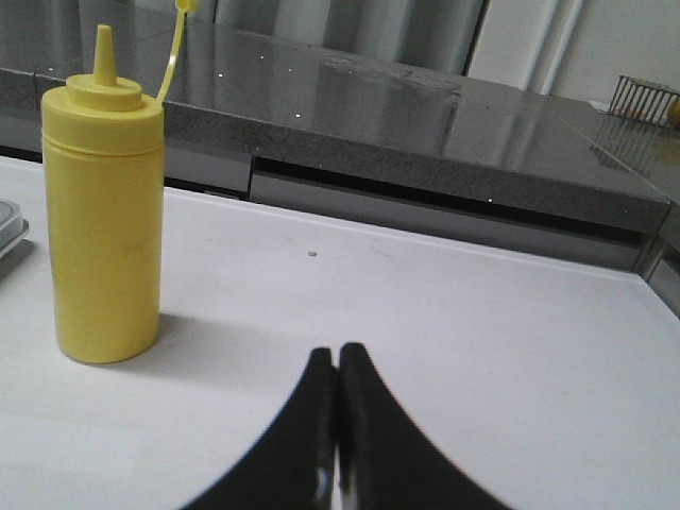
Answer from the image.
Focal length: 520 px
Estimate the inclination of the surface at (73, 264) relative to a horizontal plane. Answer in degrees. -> ~89 degrees
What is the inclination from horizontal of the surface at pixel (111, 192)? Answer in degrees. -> ~89 degrees
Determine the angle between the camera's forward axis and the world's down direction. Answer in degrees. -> ~61 degrees
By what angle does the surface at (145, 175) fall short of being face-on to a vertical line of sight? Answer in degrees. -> ~87 degrees
